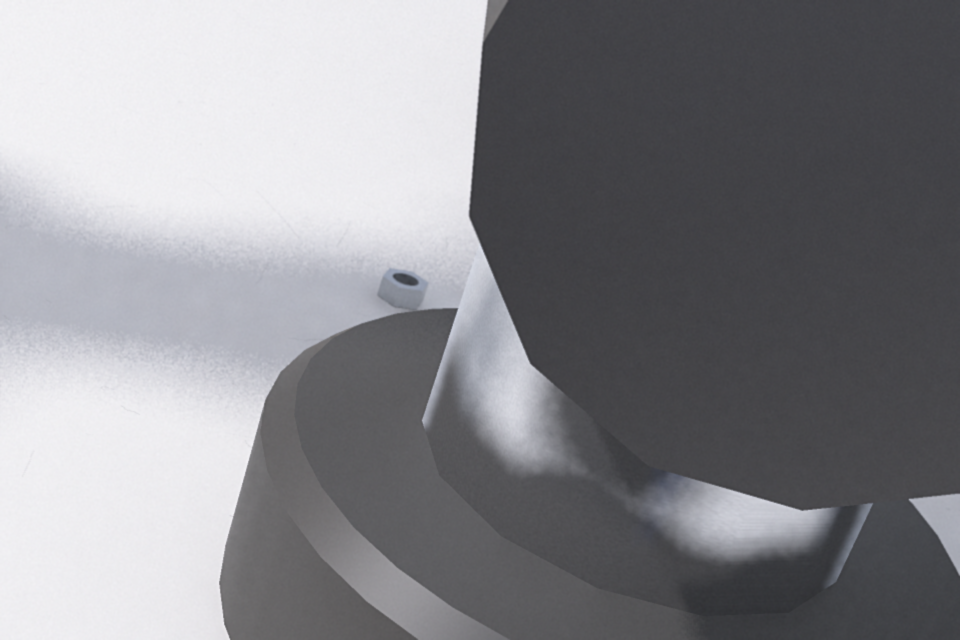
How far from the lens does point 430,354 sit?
0.847ft

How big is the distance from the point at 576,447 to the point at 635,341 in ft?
0.100

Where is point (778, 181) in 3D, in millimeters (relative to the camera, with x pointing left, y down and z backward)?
(-32, -15, -171)

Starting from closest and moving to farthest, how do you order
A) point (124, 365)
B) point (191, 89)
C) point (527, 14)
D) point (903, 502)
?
point (527, 14) → point (903, 502) → point (124, 365) → point (191, 89)

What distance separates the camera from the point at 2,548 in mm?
238

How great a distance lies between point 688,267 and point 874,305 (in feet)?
0.070

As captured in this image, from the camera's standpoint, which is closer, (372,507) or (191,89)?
(372,507)

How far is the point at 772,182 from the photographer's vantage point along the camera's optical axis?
17.2 centimetres

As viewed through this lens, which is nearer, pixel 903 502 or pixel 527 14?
pixel 527 14

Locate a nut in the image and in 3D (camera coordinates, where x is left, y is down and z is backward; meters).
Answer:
(402, 289), at (0.017, -0.007, -0.352)

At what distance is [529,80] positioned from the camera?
168mm

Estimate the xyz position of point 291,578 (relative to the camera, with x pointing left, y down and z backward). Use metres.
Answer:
(0.025, 0.034, -0.212)

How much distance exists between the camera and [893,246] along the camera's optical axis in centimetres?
17.4

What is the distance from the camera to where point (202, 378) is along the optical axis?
0.988ft

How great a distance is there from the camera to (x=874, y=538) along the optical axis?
246mm

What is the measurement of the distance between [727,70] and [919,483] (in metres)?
0.056

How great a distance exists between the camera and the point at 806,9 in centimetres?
16.4

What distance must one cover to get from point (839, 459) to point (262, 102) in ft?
0.968
